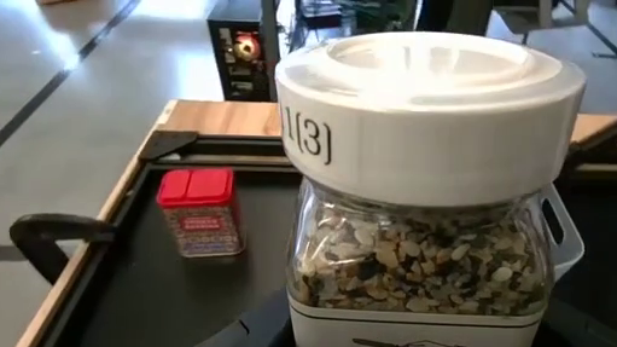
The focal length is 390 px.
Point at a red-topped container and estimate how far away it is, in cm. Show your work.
Position in the image: (198, 212)
Opposite edges: (193, 168), (204, 256)
Apparent span = √((204 − 193)² + (256 − 168)²) = 89 px
Actual span ≈ 9.2 cm
Depth = focal length × actual span ÷ apparent span = 390 × 9.2 ÷ 89 = 40.3 cm
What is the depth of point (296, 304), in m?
0.066
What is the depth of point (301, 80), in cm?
5.3
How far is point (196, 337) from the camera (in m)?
0.352
